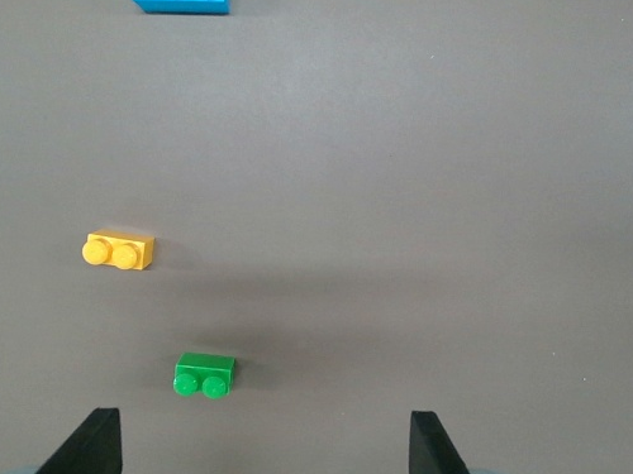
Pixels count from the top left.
Operator: how far forward along the tool axis is the green two-stud brick at <203, 373> relative to the finger tips
(Unit: centimeters) Leave out the unit.
Robot: 37.4
Operator: How far to the side of the end effector does the green two-stud brick at <203, 373> lie? (Unit: centimeters) Leave out the unit. Count right as positive.
Robot: -9.7
